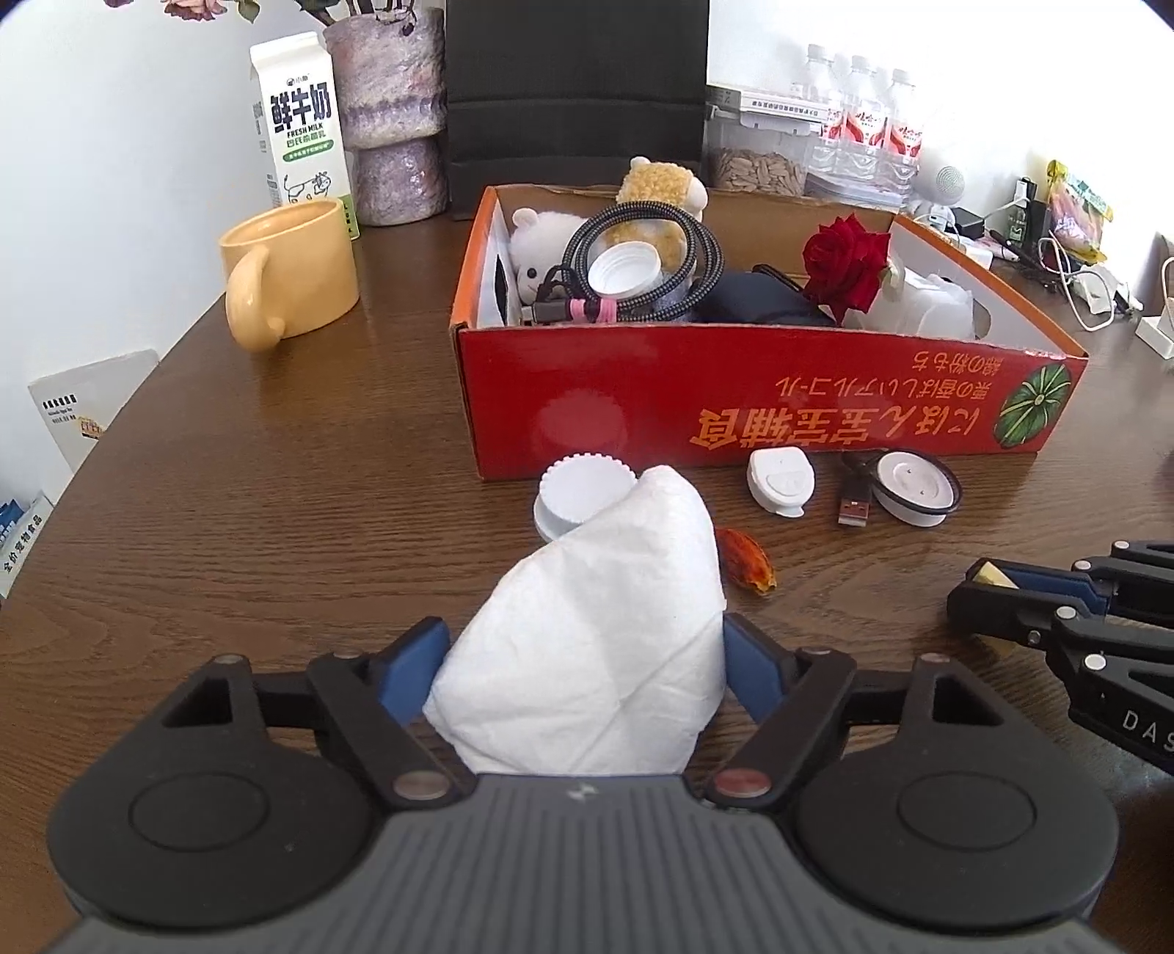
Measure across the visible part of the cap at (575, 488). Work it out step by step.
Real size ≈ 3.7 cm
Edge pixels: (533, 515), (620, 461)
Size in the image = √((620 - 533)² + (515 - 461)²) = 102 px
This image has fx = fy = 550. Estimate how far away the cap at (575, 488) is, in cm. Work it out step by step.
Distance from the camera = focal length × real size / size in the image = 550 × 3.7 / 102 = 20.0 cm
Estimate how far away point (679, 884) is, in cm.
4.4
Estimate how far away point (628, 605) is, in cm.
14.3
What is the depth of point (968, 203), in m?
0.583
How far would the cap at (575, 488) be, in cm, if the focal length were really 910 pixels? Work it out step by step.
Distance from the camera = focal length × real size / size in the image = 910 × 3.7 / 102 = 33.0 cm
